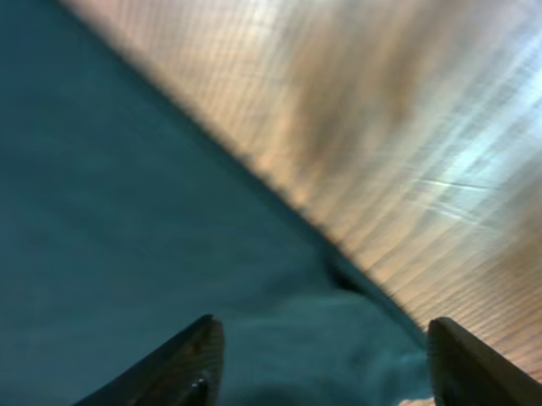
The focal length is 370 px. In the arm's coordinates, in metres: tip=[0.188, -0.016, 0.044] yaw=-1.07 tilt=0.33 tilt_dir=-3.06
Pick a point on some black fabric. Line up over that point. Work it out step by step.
Black fabric: pixel (130, 237)
Spot straight below the gripper: (346, 196)
Offset right in the picture ≈ -0.103 m
Offset up in the picture ≈ -0.040 m
Picture right, in the arm's axes = (cos(yaw), sin(yaw)) = (cos(-1.07), sin(-1.07)) = (0.480, -0.877)
Picture up, in the arm's axes = (-sin(yaw), cos(yaw)) = (0.877, 0.480)
Move = offset right × picture right + offset up × picture up = -0.103 × (0.480, -0.877) + (-0.040) × (0.877, 0.480) = (-0.085, 0.071) m
Target = tip + move = (0.188, -0.016) + (-0.085, 0.071) = (0.103, 0.055) m
Length of the move = √((-0.085)² + 0.071²) = 0.111 m
Already lined up (within 0.02 m)? 0.111 ≥ 0.02, so no
